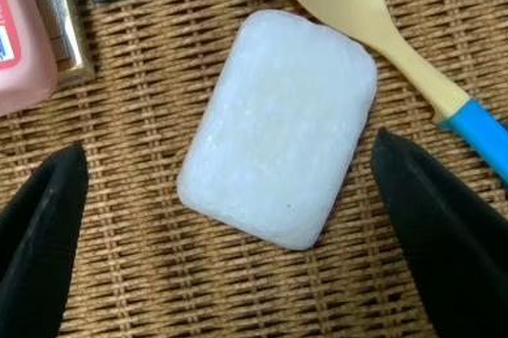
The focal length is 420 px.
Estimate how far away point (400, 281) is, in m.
0.181
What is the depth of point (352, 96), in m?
0.158
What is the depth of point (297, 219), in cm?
15.8
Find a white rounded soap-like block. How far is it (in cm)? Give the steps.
Location: (279, 129)
Endpoints: (239, 227), (324, 26)
Size in the image = sqrt((324 - 239)^2 + (227 - 26)^2) = 218 px
Actual size: about 8.3 cm
Depth = focal length * actual size / size in the image = 420 * 8.3 / 218 = 16.0 cm
